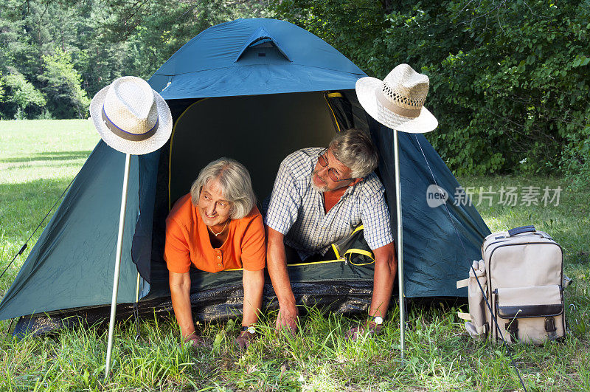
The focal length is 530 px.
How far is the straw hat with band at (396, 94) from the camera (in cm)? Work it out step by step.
Edge pixels: (355, 88), (429, 88)
Physical size ≈ 28.6 cm
Apparent size = 429 − 355 = 74 px
Distance = focal length × physical size / apparent size = 530 × 28.6 / 74 = 204.8 cm
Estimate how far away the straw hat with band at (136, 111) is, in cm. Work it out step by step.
Edge pixels: (90, 115), (171, 115)
Physical size ≈ 28.6 cm
Apparent size = 171 − 90 = 81 px
Distance = focal length × physical size / apparent size = 530 × 28.6 / 81 = 187.1 cm
